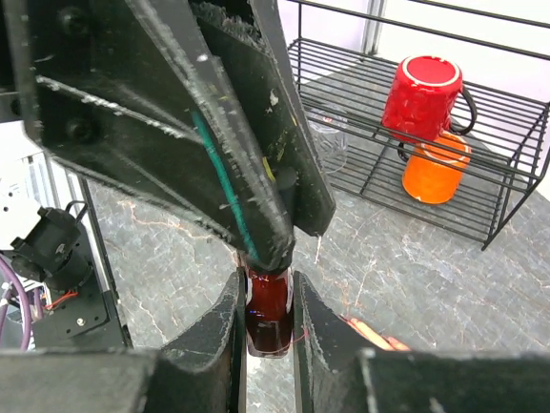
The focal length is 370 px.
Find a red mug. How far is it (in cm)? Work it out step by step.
Location: (428, 83)
Edge pixels: (390, 91), (477, 113)
Apparent span = sqrt((477 - 390)**2 + (113 - 91)**2) = 90 px
Physical span ~ 11.7 cm
Depth = focal length * physical span / apparent span = 370 * 11.7 / 90 = 48.1 cm
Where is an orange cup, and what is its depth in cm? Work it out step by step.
Location: (430, 181)
Edge pixels: (420, 201), (451, 134)
Apparent span = sqrt((451 - 420)**2 + (201 - 134)**2) = 74 px
Physical span ~ 12.0 cm
Depth = focal length * physical span / apparent span = 370 * 12.0 / 74 = 60.0 cm
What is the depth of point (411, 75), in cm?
46.6
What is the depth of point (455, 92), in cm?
45.8
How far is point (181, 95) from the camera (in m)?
0.09
